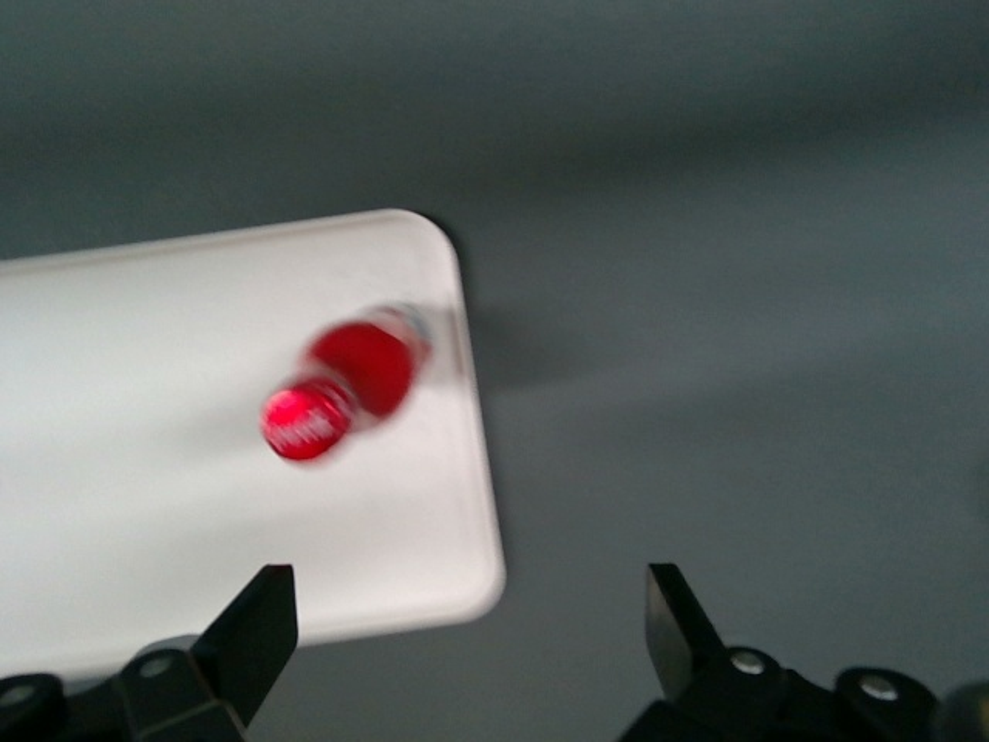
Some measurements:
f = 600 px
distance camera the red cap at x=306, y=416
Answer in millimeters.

approximately 223 mm

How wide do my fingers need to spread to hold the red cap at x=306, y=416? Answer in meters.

approximately 0.036 m

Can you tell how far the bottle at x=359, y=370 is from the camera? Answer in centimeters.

approximately 25.3 cm

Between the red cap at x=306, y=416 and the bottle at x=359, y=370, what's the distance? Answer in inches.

approximately 1.4 in

